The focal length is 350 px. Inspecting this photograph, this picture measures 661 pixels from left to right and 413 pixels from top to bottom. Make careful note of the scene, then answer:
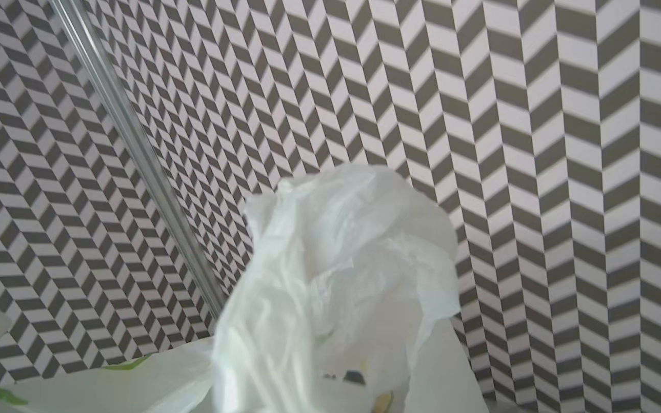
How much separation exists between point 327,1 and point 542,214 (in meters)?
0.272

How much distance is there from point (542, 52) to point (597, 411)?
1.201ft

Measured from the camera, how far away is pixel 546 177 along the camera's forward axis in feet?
1.006

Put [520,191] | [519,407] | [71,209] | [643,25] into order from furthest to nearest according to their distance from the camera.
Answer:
[71,209] > [519,407] > [520,191] > [643,25]

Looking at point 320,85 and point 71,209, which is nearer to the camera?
point 320,85

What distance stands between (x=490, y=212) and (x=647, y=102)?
5.42 inches

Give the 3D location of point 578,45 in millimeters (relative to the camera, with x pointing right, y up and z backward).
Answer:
(176, 108, -253)

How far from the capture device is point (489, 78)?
0.291 metres

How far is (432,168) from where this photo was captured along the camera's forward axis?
356 millimetres

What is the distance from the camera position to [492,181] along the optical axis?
332 millimetres

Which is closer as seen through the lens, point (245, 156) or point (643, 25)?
point (643, 25)

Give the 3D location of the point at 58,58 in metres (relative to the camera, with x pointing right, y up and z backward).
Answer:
(-0.463, 0.237, -0.543)

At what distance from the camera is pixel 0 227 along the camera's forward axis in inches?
19.30

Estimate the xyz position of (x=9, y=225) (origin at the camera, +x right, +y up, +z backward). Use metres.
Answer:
(-0.495, -0.027, -0.500)

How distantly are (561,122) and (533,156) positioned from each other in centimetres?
3.3

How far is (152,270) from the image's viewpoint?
69.4 cm

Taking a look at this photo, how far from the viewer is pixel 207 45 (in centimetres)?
43.2

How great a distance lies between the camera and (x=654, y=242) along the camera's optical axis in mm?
293

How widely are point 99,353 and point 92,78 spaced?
1.531 feet

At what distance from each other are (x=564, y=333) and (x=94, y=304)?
70.4cm

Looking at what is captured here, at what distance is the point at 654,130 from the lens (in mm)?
257

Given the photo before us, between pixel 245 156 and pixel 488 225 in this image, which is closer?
pixel 488 225

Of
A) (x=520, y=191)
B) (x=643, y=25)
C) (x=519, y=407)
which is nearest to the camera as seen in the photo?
(x=643, y=25)
